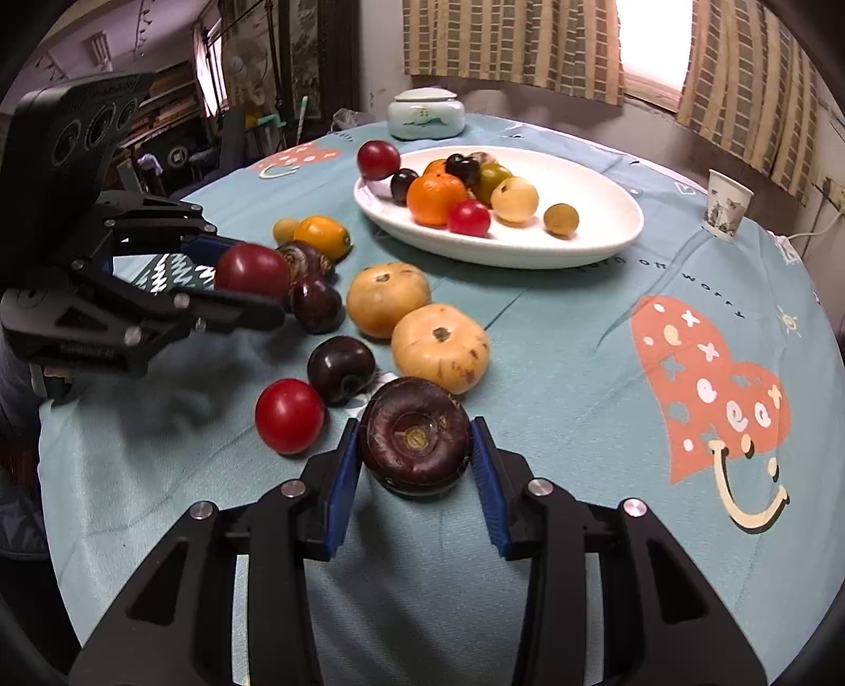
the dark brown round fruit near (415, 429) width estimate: 4.0 cm.
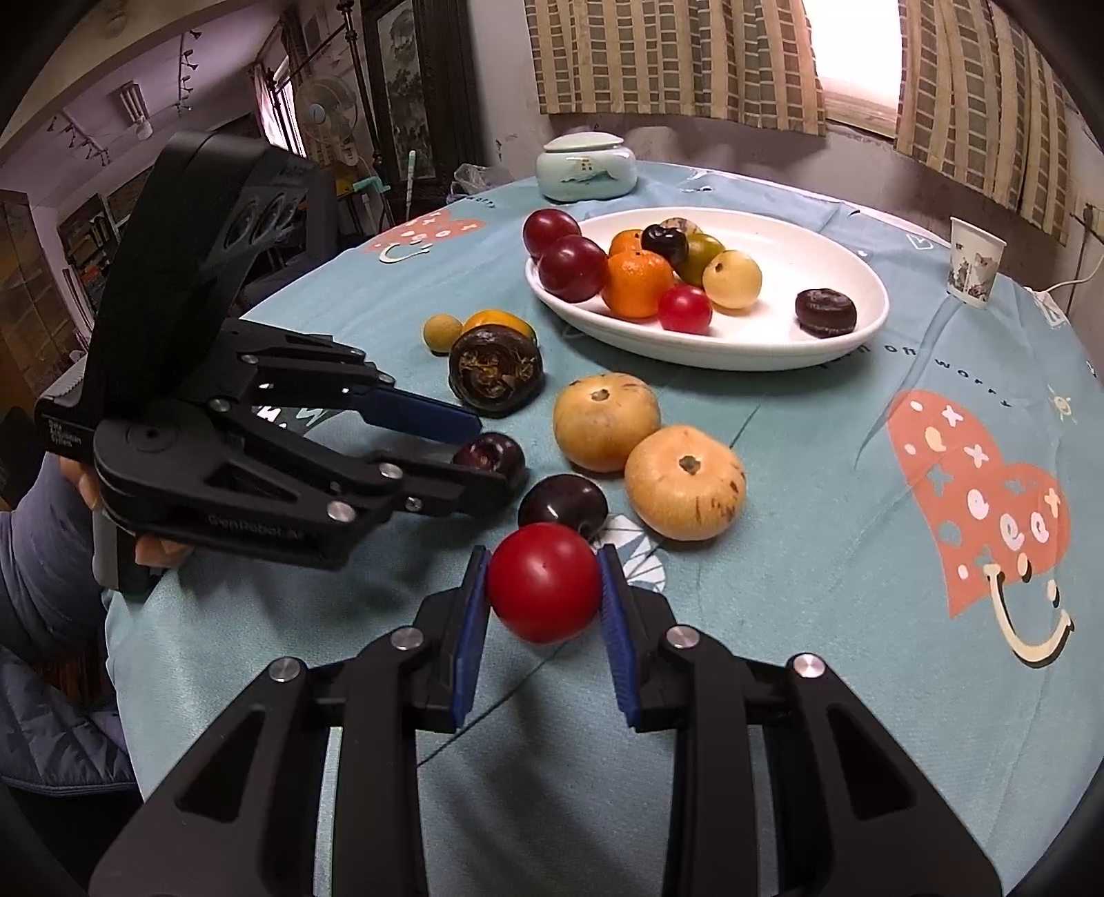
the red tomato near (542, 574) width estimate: 2.9 cm.
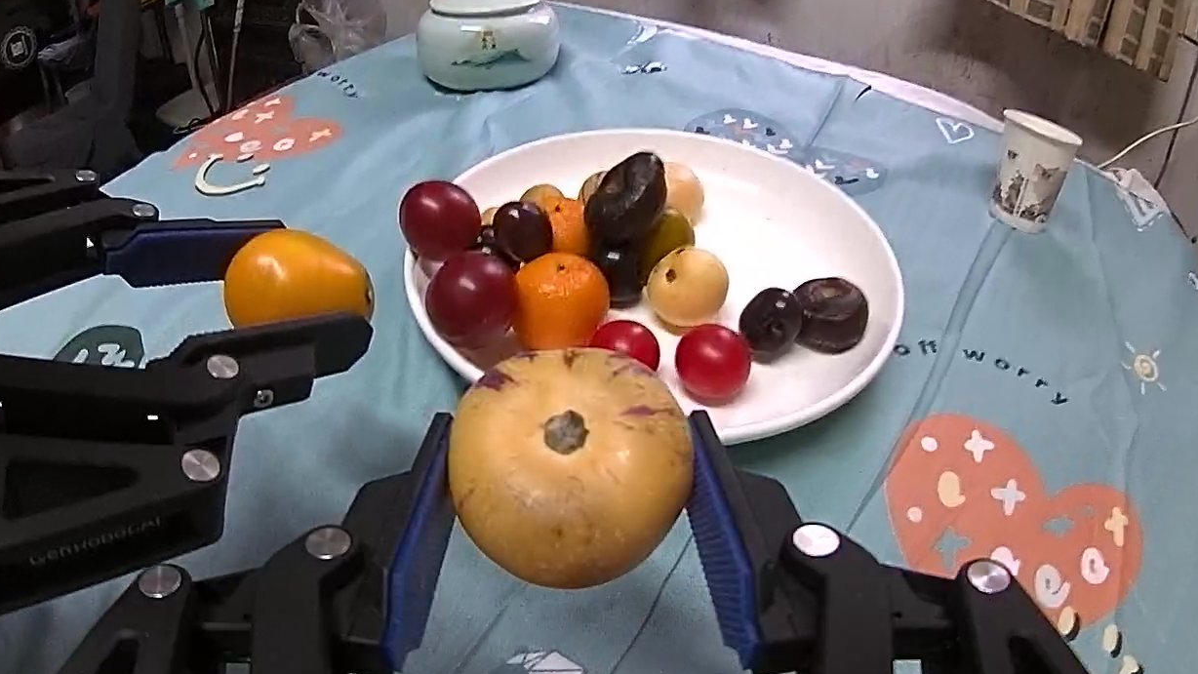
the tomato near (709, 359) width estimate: 3.2 cm.
